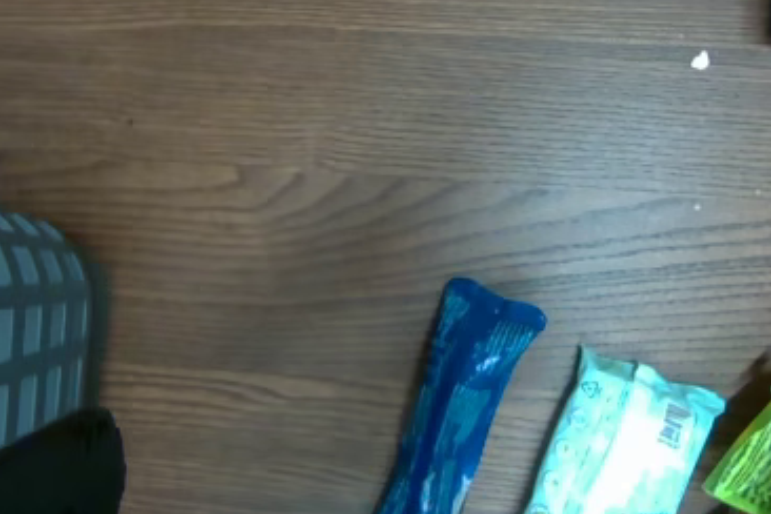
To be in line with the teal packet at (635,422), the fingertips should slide 89 millimeters to the right.
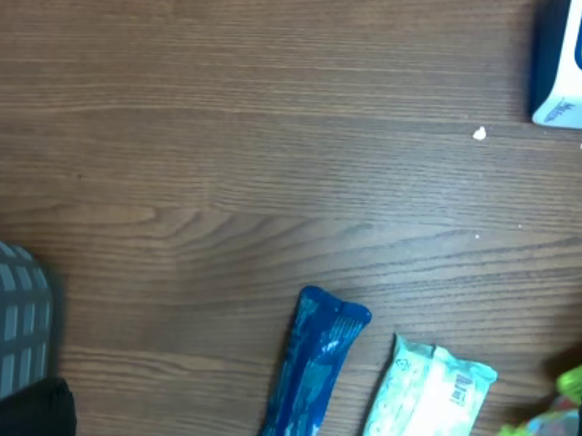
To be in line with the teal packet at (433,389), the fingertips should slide 88 millimeters to the right.
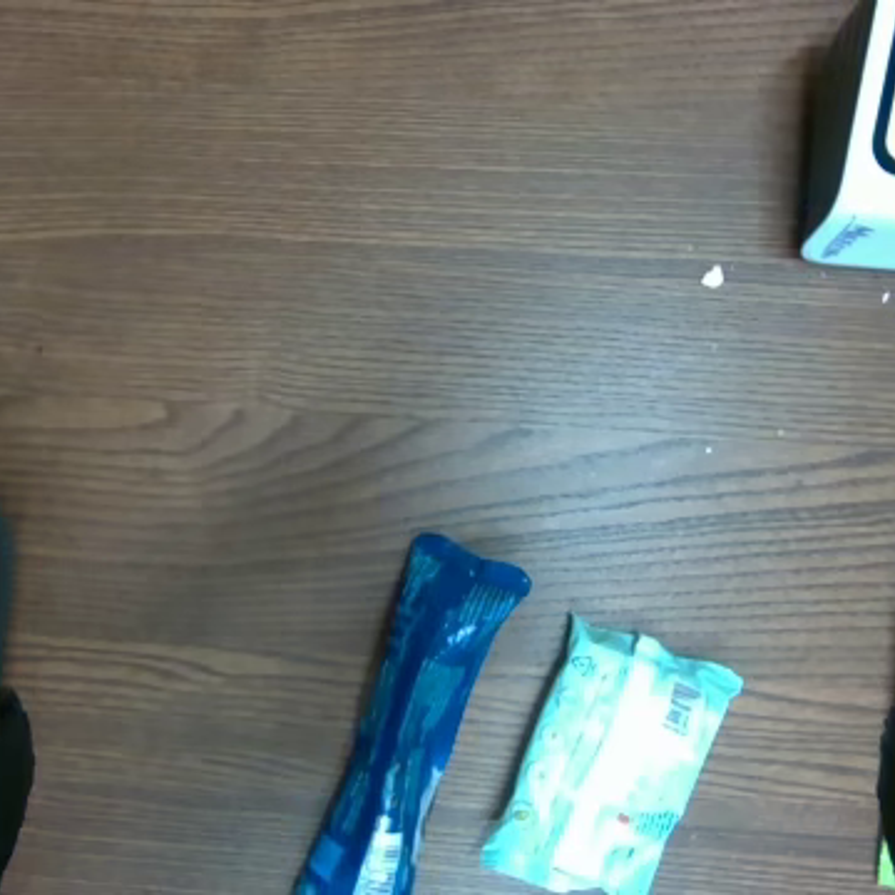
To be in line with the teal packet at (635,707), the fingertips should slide 88 millimeters to the right.
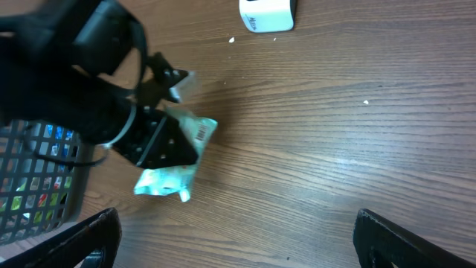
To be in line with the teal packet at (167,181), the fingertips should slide 103 millimeters to the left.
